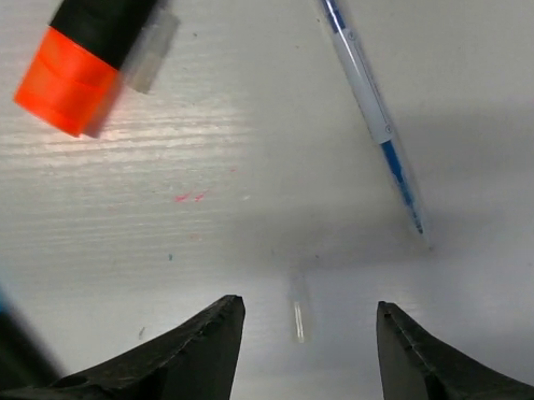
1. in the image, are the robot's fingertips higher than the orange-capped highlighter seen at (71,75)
No.
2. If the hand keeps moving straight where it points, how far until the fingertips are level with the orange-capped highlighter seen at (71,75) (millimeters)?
73mm ahead.
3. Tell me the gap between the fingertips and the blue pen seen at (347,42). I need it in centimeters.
Close to 11.3cm.
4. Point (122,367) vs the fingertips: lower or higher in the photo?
Point (122,367) is lower in the photo.
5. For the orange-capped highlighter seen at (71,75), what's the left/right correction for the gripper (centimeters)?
Around 9.1cm left.
